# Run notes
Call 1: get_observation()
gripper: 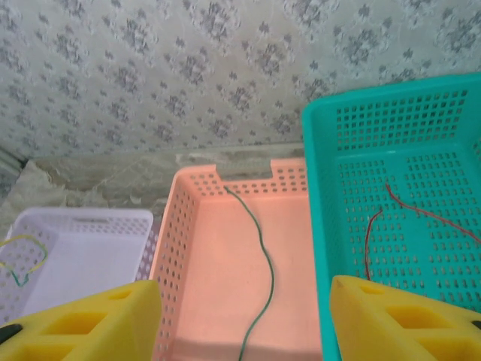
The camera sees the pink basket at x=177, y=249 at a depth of 0.417 m.
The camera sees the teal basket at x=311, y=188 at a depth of 0.343 m.
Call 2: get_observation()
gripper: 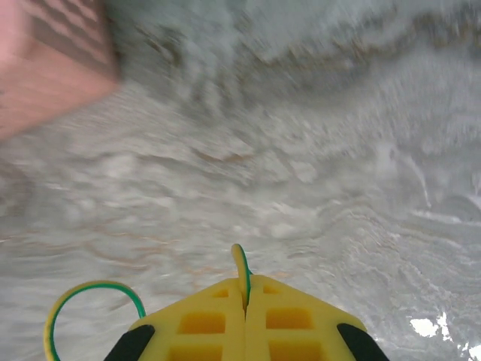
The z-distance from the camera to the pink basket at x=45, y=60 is 0.142 m.
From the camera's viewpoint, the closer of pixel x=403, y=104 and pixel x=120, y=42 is pixel x=403, y=104.
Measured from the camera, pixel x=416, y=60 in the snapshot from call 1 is 0.374 m away.
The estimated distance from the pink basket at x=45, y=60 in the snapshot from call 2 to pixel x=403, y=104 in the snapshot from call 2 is 0.191 m.
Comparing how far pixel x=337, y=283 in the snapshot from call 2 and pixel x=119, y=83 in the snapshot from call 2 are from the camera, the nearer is pixel x=337, y=283 in the snapshot from call 2.
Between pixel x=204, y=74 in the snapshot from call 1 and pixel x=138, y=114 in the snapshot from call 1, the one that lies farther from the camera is pixel x=138, y=114 in the snapshot from call 1.
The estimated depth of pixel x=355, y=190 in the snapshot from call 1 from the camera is 0.440 m.
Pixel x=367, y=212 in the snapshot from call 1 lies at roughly 0.417 m from the camera.
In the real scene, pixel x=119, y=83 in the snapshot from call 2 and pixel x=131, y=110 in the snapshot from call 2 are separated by 0.021 m, point to point.
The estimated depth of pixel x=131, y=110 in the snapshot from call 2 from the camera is 0.202 m.
